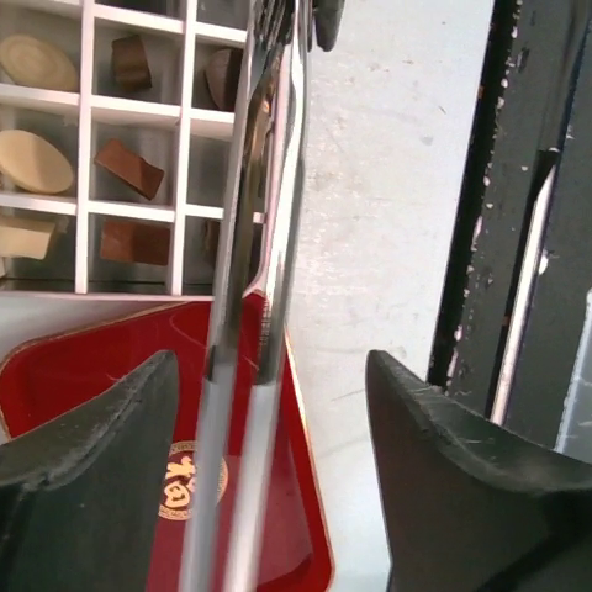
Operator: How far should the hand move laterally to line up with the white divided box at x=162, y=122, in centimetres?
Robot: Left: 5.8 centimetres.
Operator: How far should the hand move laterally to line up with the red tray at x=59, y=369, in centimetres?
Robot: Left: 12.5 centimetres.
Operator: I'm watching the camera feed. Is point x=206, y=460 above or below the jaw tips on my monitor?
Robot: Below.
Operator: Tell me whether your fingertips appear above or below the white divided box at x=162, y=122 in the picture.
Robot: Below.
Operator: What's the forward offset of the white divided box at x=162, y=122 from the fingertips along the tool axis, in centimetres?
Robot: 16.1 centimetres.
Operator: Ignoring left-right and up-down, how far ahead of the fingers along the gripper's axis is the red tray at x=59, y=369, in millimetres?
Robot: 81 millimetres.
